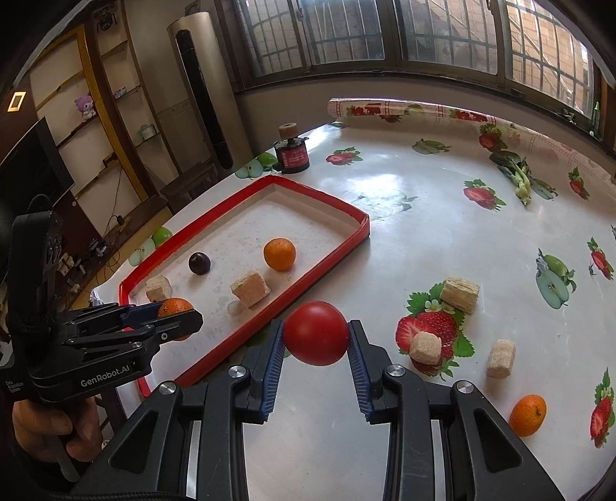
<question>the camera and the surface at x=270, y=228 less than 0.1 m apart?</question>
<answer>No</answer>
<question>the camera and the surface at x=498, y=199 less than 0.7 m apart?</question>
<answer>Yes</answer>
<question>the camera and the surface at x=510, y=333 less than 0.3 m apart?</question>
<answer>Yes</answer>
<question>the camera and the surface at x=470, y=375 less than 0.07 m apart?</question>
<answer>No</answer>
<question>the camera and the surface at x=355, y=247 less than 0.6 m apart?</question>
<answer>Yes</answer>
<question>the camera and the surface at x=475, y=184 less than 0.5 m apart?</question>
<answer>Yes</answer>
